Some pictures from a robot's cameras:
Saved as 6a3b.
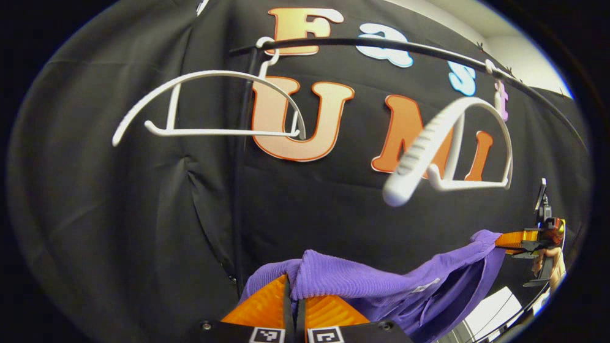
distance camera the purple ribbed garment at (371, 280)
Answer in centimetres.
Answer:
about 11.4cm
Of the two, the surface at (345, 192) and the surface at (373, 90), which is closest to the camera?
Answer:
the surface at (373, 90)
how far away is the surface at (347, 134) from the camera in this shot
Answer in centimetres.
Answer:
about 58.9cm
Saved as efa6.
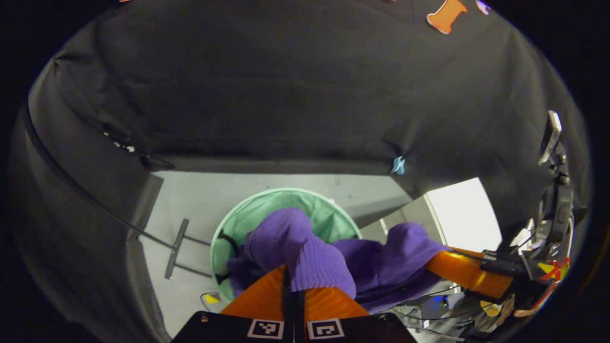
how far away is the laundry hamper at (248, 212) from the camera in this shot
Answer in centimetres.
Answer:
about 46.9cm
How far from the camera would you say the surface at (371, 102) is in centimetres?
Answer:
about 68.3cm
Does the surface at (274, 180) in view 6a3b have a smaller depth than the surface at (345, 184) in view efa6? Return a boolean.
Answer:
true
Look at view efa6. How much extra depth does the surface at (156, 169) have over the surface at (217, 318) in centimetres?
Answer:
about 73.4cm
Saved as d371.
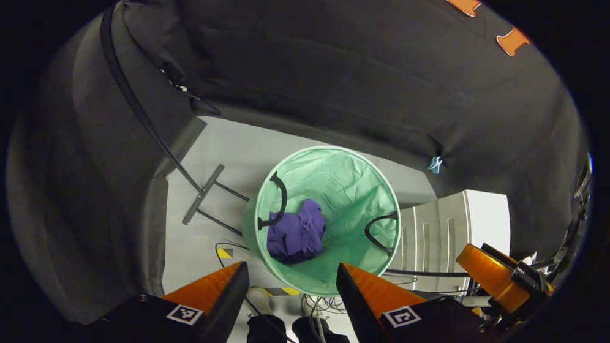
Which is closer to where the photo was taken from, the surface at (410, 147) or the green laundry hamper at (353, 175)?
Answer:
the green laundry hamper at (353, 175)
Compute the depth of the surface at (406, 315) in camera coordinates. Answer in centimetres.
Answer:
about 5.8cm
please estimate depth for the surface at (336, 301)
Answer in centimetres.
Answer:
about 70.2cm
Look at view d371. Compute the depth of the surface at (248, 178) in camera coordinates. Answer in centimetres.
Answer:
about 87.7cm
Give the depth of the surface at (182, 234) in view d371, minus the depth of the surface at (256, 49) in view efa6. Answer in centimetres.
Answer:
29.0cm
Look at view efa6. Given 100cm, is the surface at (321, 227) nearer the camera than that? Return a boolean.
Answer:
true
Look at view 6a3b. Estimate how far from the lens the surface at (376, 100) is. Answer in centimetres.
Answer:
about 55.6cm
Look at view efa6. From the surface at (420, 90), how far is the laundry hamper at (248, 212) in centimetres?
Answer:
about 74.6cm
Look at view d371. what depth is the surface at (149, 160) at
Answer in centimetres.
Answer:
about 65.0cm
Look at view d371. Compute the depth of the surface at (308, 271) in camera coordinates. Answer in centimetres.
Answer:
about 53.3cm
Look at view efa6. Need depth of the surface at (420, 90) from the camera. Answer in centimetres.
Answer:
about 58.0cm
